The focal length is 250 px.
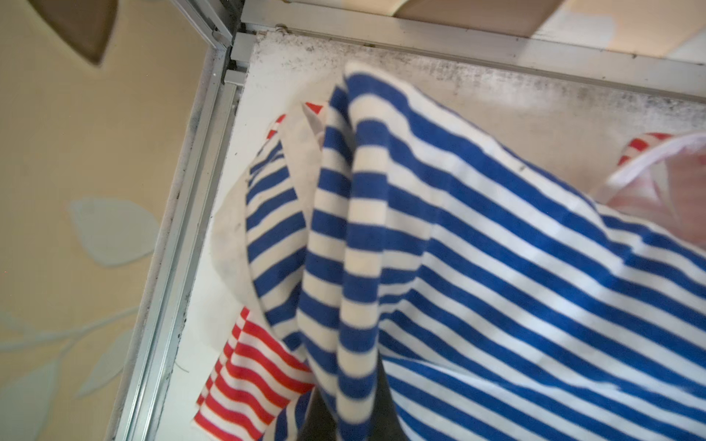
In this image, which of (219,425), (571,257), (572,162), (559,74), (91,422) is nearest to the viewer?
(571,257)

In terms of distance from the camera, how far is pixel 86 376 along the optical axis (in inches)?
7.17

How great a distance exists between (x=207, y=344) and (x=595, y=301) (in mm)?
201

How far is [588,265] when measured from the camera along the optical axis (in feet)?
0.283

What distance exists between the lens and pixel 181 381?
161 mm

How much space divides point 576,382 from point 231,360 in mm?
144

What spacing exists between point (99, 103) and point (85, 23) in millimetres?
40

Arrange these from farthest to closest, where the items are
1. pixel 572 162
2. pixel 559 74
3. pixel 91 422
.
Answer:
pixel 91 422 → pixel 559 74 → pixel 572 162

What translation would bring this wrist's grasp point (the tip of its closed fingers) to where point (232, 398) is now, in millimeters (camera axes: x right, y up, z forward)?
(-56, -28, 23)

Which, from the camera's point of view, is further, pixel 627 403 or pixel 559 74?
pixel 559 74

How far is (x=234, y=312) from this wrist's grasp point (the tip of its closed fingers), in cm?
10.0

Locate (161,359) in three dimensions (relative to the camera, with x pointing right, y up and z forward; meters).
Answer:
(-0.163, -0.111, 0.210)

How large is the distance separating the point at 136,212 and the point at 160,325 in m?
0.094

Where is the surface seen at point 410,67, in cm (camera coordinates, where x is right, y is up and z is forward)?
(3.8, 9.3, 16.0)

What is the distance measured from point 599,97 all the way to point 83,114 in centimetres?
30.8

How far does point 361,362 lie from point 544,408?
8.8 centimetres

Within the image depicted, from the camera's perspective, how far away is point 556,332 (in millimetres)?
90

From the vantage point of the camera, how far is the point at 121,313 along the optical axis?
198 mm

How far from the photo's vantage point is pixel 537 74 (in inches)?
6.59

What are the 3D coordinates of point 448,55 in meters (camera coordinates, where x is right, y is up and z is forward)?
(0.069, 0.110, 0.176)

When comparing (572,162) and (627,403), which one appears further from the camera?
(572,162)

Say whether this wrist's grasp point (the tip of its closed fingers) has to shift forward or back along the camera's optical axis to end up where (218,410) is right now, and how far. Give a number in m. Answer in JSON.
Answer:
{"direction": "forward", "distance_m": 0.024}

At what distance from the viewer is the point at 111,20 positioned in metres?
0.151

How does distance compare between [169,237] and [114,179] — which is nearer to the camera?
[114,179]

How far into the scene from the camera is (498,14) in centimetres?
16.2

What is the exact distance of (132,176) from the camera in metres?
0.183

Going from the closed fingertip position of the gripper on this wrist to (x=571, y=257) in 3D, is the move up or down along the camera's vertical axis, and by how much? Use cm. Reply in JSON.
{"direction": "up", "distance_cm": 3.9}
